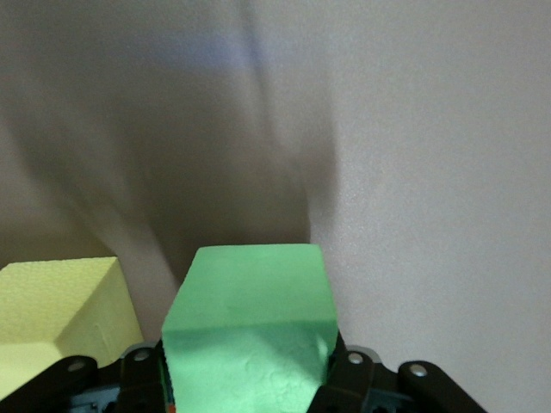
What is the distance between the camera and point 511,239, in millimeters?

178

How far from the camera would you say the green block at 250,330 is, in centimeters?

11.0

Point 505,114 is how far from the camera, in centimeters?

15.1

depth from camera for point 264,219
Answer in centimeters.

16.8

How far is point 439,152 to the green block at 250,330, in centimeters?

11.8

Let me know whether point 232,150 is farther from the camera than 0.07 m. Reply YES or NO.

YES

